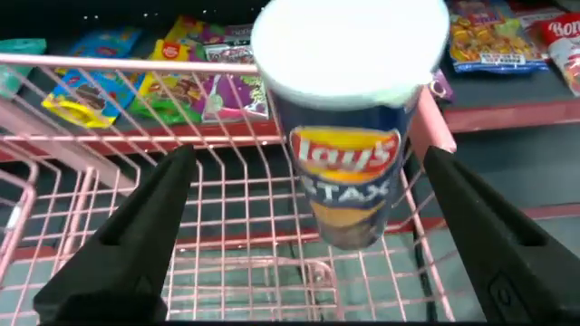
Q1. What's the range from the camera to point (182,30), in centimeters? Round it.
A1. Looks like 56 centimeters.

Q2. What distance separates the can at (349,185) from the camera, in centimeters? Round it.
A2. It's about 14 centimeters away.

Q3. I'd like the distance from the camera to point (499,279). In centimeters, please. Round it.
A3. Around 8 centimeters.

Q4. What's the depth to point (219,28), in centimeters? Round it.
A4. Estimated at 58 centimeters.

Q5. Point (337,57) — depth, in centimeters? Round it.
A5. 10 centimeters or so.

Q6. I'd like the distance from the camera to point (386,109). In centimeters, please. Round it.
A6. It's 10 centimeters away.

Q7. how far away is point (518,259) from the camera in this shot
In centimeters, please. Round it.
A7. 8 centimeters.

